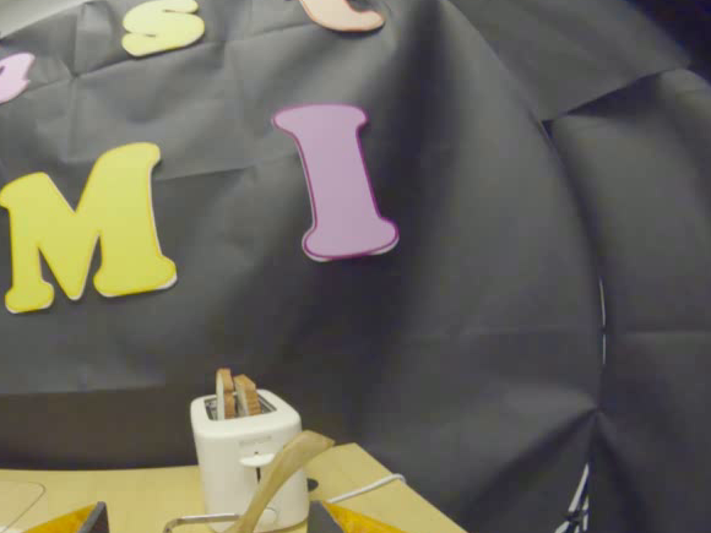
Range to the spot at (278, 496)? (Unit: metres)

approx. 0.36 metres

Range to the spot at (386, 186)? (Unit: metres)

approx. 0.69 metres

Range to the spot at (383, 485)? (Unit: metres)

approx. 0.47 metres

